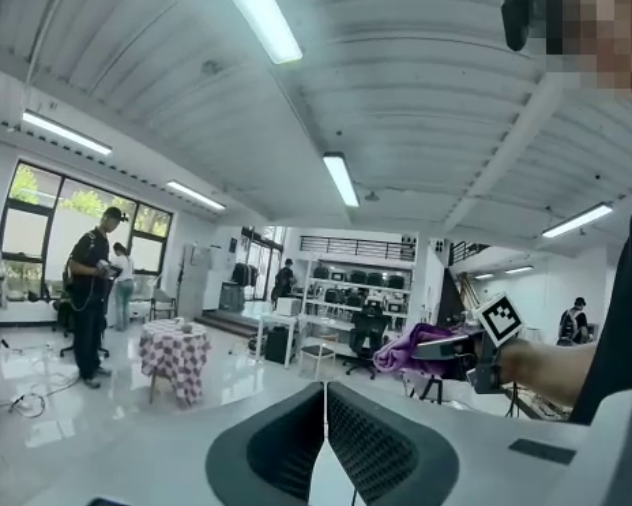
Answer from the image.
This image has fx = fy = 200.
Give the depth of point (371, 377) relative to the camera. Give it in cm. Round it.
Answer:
It's roughly 309cm from the lens.
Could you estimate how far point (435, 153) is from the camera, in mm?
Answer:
2282mm, roughly.
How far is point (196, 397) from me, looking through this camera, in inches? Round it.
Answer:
Roughly 63in.
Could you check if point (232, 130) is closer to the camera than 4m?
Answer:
Yes.
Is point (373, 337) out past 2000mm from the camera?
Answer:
Yes.
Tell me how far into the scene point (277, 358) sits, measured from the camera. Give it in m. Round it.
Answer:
3.16m, roughly.
